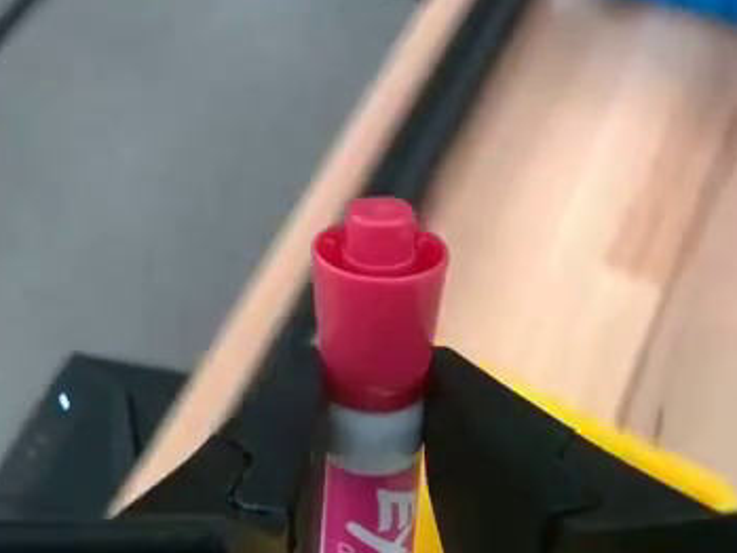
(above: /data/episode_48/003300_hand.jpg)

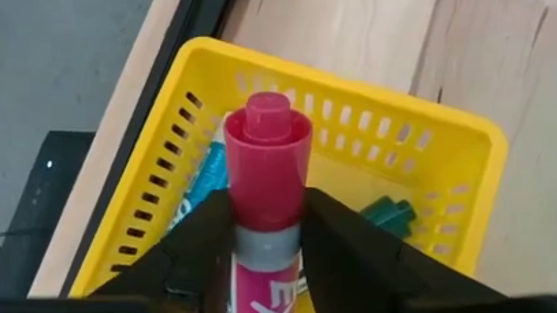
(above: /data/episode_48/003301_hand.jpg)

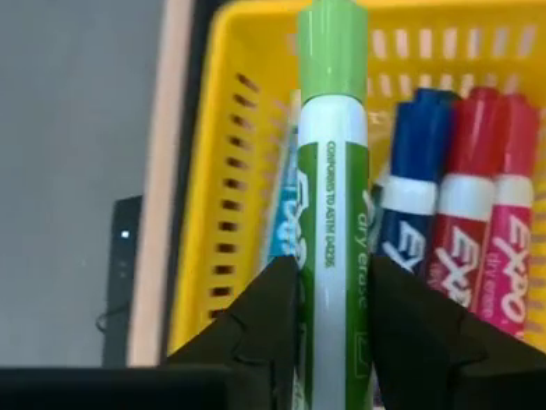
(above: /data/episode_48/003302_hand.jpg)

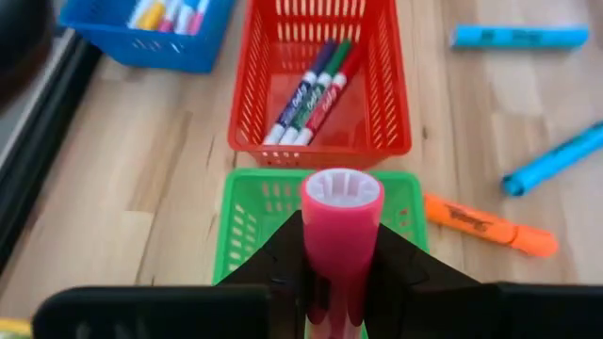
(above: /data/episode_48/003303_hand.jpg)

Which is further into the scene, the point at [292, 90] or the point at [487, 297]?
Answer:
The point at [292, 90].
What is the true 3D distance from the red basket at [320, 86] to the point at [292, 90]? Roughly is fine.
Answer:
Around 27 millimeters.
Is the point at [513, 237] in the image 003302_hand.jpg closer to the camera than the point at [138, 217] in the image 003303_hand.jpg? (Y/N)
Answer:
Y.
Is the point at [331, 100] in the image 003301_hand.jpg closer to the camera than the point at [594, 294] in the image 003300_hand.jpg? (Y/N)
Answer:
Y.
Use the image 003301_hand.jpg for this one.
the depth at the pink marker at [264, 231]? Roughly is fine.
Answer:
Around 102 millimeters.
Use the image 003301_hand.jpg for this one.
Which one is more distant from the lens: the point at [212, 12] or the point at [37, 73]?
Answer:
The point at [37, 73].
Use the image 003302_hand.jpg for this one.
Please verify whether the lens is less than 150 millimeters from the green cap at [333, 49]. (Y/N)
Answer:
Y.
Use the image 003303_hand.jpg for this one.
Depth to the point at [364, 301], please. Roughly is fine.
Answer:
Around 81 millimeters.
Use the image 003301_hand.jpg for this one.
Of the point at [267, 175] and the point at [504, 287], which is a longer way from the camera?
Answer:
The point at [504, 287].
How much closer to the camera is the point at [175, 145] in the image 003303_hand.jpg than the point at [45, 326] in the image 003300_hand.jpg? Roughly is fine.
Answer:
1008 millimeters.
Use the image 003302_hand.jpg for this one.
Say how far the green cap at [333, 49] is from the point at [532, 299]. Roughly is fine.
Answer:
Around 94 millimeters.
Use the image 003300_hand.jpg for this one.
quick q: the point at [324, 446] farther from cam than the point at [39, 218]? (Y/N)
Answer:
N.
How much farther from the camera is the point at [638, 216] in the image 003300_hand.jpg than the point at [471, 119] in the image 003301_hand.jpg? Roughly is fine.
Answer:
125 millimeters.
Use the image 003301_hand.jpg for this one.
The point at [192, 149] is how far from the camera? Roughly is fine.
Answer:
Around 182 millimeters.
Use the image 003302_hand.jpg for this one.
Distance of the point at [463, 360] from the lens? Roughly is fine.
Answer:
Around 59 millimeters.
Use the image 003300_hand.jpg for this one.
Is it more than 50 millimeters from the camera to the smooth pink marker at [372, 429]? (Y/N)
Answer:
Y.
